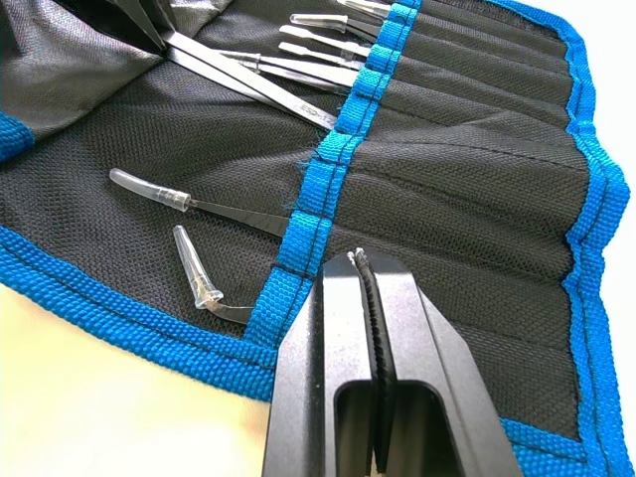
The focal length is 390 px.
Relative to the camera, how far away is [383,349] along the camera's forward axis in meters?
0.062

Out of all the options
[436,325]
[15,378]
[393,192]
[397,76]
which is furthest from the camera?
[397,76]

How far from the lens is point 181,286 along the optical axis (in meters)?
0.104

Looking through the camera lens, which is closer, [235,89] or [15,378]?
[15,378]

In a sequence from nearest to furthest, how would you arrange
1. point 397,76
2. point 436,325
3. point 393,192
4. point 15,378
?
point 436,325, point 15,378, point 393,192, point 397,76

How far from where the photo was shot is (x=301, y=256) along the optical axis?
10.9 cm

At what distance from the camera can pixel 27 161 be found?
4.41 inches

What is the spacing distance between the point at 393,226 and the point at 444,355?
0.063m

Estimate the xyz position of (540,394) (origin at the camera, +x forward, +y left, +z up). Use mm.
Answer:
(94, -54, -39)

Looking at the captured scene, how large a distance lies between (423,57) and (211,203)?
12.0 cm

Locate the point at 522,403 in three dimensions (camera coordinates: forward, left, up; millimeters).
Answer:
(92, -49, -40)

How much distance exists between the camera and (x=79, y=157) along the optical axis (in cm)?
12.0

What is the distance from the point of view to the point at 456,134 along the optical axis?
0.452ft

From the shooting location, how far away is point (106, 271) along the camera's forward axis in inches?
4.03

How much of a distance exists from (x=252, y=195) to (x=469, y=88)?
10.7cm

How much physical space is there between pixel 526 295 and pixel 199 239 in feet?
0.311

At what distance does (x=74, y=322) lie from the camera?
0.093m

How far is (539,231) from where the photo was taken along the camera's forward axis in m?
0.117

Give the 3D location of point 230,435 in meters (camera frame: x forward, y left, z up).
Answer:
(0.087, 0.020, -0.045)

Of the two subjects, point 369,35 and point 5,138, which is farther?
point 369,35

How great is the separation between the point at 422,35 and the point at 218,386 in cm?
17.2

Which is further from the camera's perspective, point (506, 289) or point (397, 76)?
point (397, 76)

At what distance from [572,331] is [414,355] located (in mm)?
70
